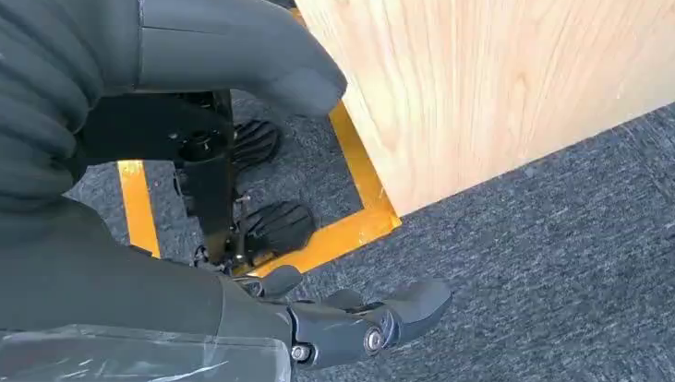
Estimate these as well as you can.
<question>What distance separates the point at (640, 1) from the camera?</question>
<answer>41.0 cm</answer>
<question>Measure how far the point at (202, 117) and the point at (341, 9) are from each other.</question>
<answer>17.2 cm</answer>
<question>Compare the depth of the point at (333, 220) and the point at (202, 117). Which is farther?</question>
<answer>the point at (333, 220)</answer>
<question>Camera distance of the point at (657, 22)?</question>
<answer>46.0 cm</answer>
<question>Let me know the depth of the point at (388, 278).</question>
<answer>75.8 cm</answer>
